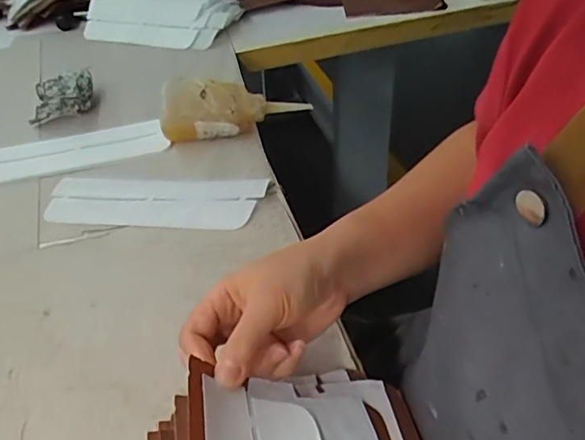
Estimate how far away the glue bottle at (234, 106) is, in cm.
57.8
